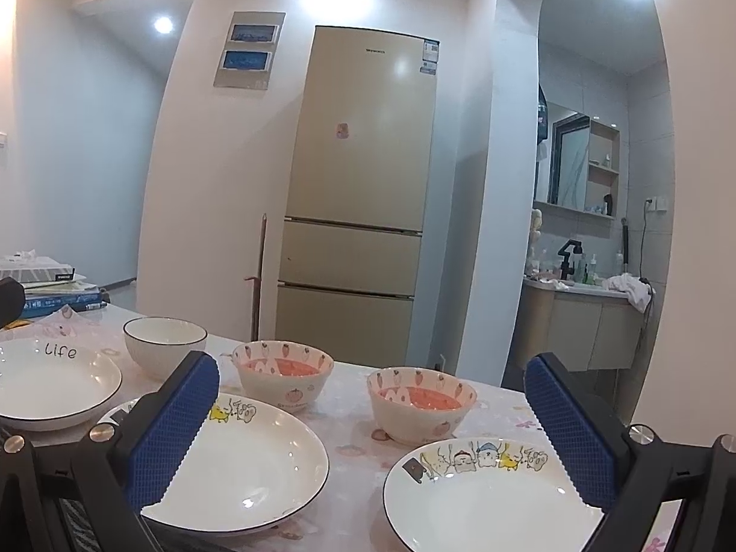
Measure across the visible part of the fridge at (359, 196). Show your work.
Actual size ≈ 50.8 cm
Edge pixels: (289, 188), (424, 204)
Apparent size = √((424 − 289)² + (204 − 188)²) = 136 px
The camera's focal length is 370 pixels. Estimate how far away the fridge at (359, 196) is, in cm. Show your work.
Depth = focal length × actual size ÷ apparent size = 370 × 50.8 ÷ 136 = 138.2 cm
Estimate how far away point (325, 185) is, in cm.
134.6
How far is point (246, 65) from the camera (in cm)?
177.4
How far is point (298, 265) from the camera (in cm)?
135.3
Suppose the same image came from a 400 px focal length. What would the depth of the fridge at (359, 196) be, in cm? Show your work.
Depth = focal length × actual size ÷ apparent size = 400 × 50.8 ÷ 136 = 149.4 cm
